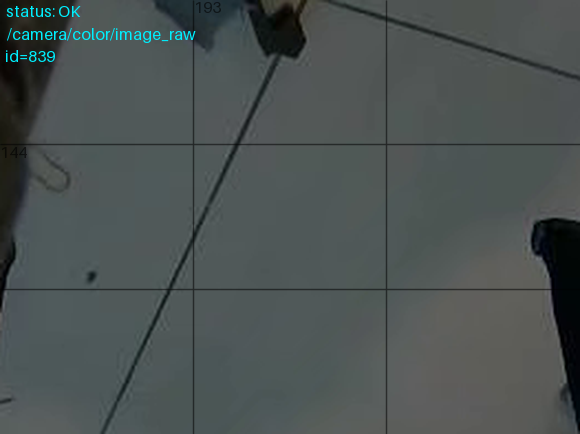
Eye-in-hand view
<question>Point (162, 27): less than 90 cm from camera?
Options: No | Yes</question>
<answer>Yes</answer>
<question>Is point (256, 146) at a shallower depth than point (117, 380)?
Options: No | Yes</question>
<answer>Yes</answer>
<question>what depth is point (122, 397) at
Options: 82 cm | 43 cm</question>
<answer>82 cm</answer>
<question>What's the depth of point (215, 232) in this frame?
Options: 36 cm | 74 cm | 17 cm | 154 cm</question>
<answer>74 cm</answer>
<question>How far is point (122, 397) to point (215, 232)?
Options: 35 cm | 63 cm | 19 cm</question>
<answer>19 cm</answer>
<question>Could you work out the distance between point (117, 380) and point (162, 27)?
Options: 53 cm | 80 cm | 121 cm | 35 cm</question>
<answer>35 cm</answer>
